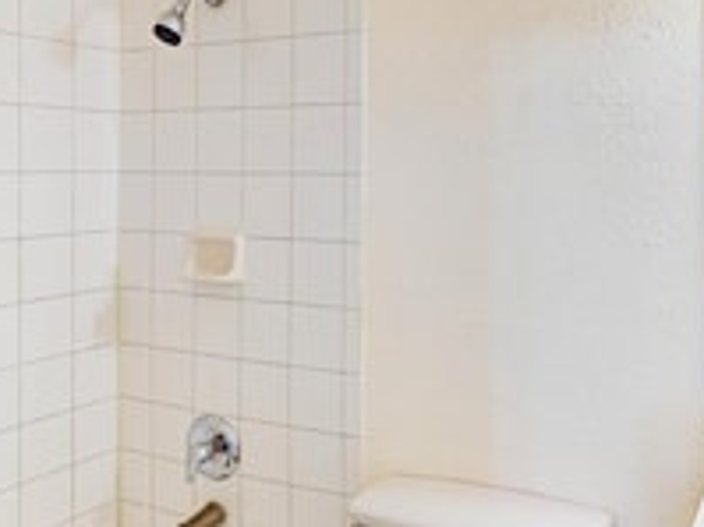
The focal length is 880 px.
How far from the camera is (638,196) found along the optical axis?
1.68 metres

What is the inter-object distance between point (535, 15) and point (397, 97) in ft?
1.14

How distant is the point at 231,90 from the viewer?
2.18 m

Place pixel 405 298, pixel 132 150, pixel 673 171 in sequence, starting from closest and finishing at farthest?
pixel 673 171 → pixel 405 298 → pixel 132 150

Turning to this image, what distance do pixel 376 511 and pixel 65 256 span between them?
1030 millimetres

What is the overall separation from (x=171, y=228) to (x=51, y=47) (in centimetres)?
50

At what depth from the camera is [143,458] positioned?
7.71 feet

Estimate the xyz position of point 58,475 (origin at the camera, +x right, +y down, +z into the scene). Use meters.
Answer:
(-0.71, 0.53, 2.23)

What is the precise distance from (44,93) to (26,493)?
0.95 m

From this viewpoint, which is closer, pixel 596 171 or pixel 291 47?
pixel 596 171

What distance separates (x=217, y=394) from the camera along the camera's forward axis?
7.27 feet

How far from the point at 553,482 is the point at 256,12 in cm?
127

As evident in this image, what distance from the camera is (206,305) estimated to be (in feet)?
7.34

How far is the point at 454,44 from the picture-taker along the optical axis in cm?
188

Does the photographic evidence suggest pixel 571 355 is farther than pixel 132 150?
No

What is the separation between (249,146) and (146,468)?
34.9 inches

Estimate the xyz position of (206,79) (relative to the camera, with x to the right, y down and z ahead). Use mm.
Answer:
(-339, -439, 2220)

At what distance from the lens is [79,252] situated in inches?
90.3

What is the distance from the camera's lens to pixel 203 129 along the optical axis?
2229mm

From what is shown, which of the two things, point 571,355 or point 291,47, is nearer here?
point 571,355

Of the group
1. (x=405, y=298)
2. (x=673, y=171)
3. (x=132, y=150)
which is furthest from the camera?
(x=132, y=150)

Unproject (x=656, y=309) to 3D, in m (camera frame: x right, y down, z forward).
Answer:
(0.60, 0.09, 1.67)

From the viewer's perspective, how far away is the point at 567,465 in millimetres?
1761
